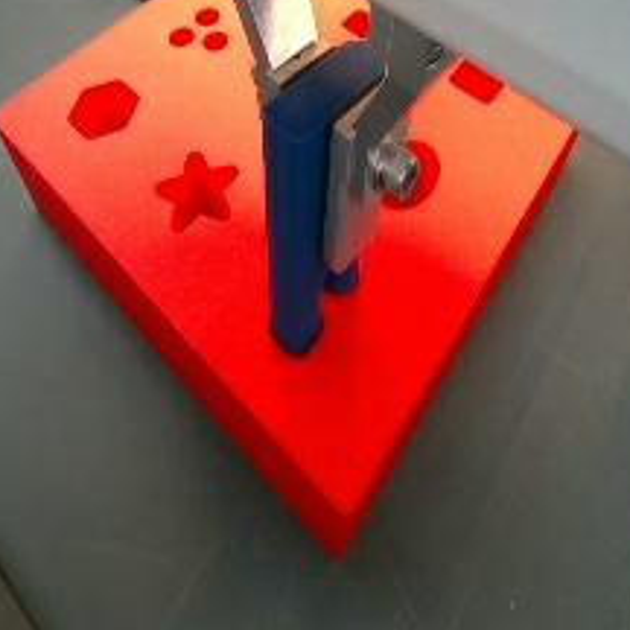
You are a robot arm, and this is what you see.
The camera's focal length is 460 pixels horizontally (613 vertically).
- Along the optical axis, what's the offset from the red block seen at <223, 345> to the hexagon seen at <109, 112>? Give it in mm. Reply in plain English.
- In this image, the hexagon seen at <109, 112> is behind the red block seen at <223, 345> by roughly 71 mm.
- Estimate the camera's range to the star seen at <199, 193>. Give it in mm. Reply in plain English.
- The estimated depth of the star seen at <199, 193> from the camera is 209 mm.
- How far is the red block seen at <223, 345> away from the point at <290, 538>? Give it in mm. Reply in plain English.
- Taking depth into account, the red block seen at <223, 345> and the point at <290, 538> are 67 mm apart.
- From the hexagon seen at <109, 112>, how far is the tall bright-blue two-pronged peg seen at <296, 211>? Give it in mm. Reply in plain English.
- In the real scene, the hexagon seen at <109, 112> and the tall bright-blue two-pronged peg seen at <296, 211> are separated by 169 mm, point to point.
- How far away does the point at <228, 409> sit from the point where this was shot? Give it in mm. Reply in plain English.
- The estimated depth of the point at <228, 409> from the camera is 180 mm.
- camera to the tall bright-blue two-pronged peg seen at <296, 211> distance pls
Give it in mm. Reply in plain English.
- The camera depth at the tall bright-blue two-pronged peg seen at <296, 211> is 122 mm.
